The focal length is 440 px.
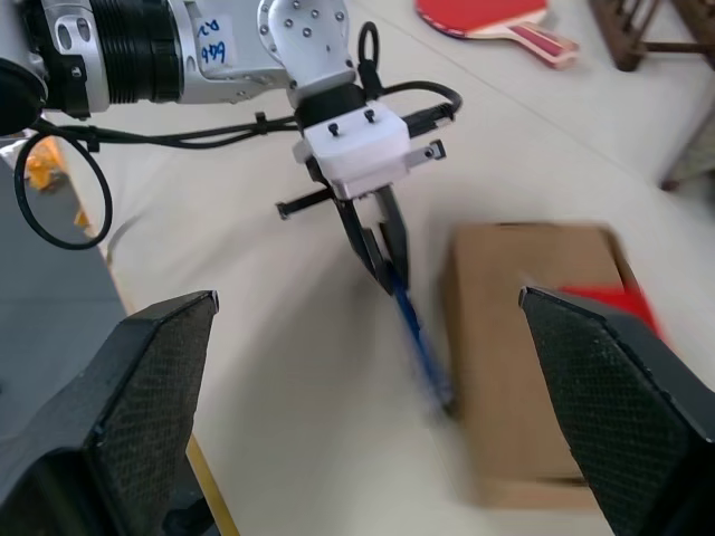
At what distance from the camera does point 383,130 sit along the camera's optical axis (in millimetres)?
213

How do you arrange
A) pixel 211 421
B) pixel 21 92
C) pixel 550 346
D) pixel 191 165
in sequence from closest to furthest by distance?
1. pixel 550 346
2. pixel 21 92
3. pixel 211 421
4. pixel 191 165

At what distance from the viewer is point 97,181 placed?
14.79 inches

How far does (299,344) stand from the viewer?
0.927 ft

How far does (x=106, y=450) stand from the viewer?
0.055 m

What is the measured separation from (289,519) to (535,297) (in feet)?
0.635

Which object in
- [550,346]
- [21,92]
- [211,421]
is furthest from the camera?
[211,421]

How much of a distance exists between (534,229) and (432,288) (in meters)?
0.076

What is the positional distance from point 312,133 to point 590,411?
185 mm

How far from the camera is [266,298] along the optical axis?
304 mm

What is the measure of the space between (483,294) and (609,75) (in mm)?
357

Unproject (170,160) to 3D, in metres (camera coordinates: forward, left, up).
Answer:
(0.387, 0.161, 0.095)

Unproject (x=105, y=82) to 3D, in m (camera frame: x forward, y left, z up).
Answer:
(0.226, 0.128, 0.097)

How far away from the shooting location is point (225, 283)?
0.314 meters

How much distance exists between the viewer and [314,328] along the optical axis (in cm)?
28.8

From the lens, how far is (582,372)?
0.078 meters

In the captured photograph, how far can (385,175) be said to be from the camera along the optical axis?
22.7 cm

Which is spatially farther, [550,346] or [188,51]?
[188,51]

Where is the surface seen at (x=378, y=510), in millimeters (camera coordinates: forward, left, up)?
(227, -13, -126)

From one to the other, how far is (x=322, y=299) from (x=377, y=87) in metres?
0.141

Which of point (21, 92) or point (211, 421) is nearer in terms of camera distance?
point (21, 92)

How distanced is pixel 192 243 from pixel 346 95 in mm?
164
